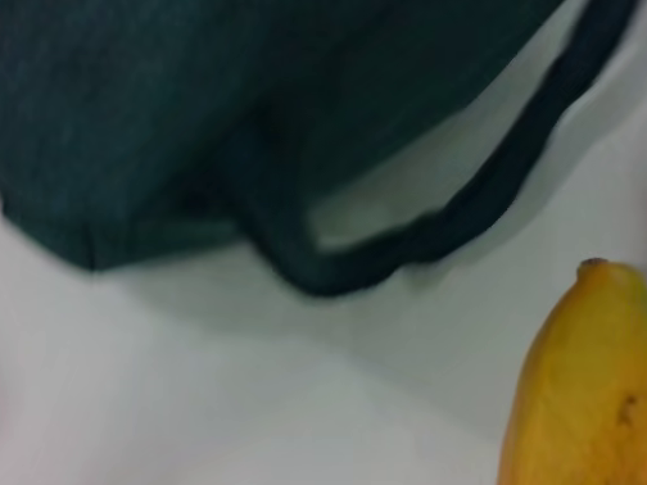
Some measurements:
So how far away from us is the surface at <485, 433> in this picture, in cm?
about 27.5 centimetres
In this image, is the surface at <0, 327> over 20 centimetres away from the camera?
yes
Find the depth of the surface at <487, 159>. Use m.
about 0.294 metres
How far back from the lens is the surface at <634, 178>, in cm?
about 28.7 centimetres
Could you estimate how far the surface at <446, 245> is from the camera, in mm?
about 288 millimetres
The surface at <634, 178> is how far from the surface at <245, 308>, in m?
about 0.156 metres
